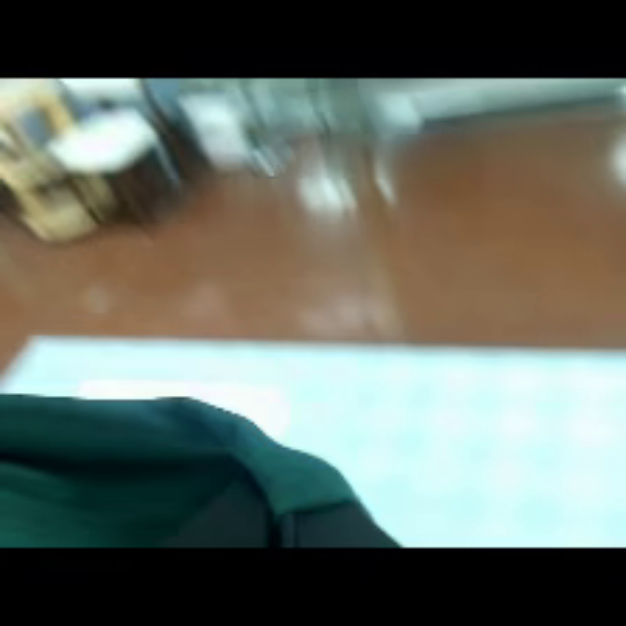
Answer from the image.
Q: what is distance of pixel <135, 319> to the camera
A rough figure will do.
A: ~110 centimeters.
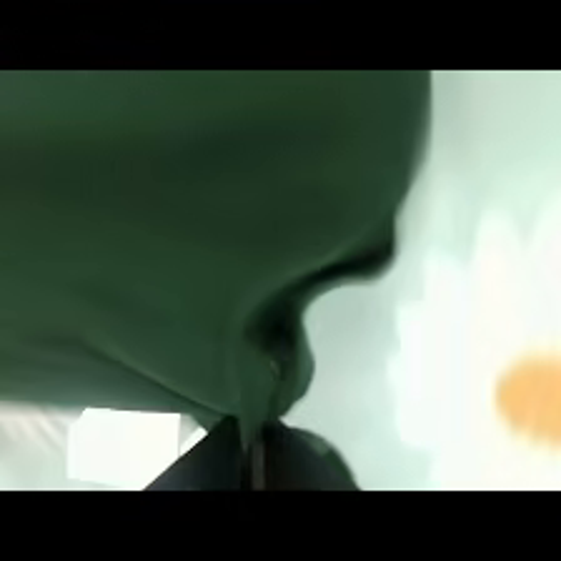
Q: what is distance of pixel <379, 133> to the camera
A rough figure will do.
A: ~21 centimeters.
